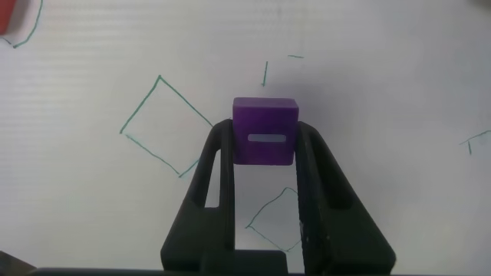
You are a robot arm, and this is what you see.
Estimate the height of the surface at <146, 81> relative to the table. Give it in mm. Around 0 millimeters
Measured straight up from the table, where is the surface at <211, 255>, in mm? Around 97 millimeters
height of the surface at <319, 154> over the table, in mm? Around 54 millimeters
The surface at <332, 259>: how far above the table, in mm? Around 99 millimeters
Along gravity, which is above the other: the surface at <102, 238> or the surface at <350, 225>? The surface at <350, 225>
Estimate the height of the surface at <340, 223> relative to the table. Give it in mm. Around 88 millimeters
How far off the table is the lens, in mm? Around 142 millimeters
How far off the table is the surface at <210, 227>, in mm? Around 88 millimeters
